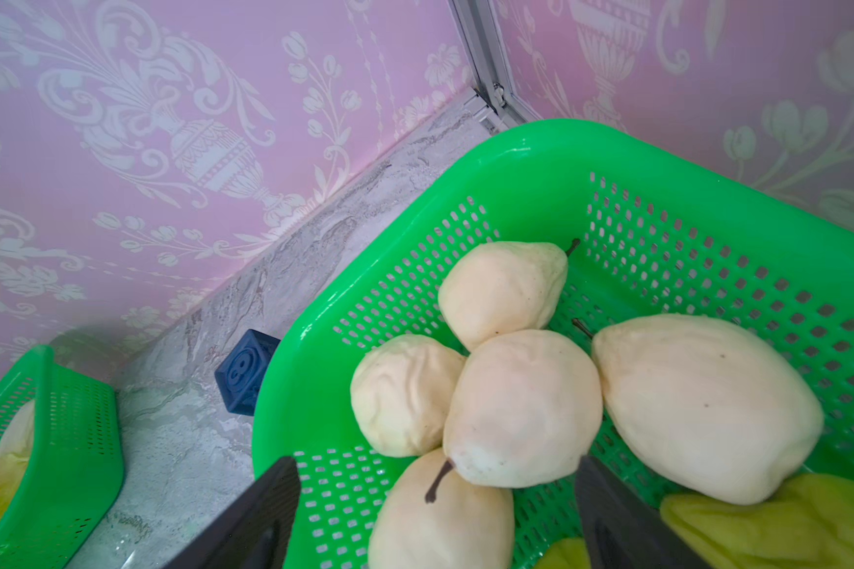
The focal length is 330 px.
Compute the left/right, up/down and forward/back components of the move to the green basket at (689, 244), in the hand frame. 120 millimeters to the right, then 36 millimeters up, then 87 millimeters forward.
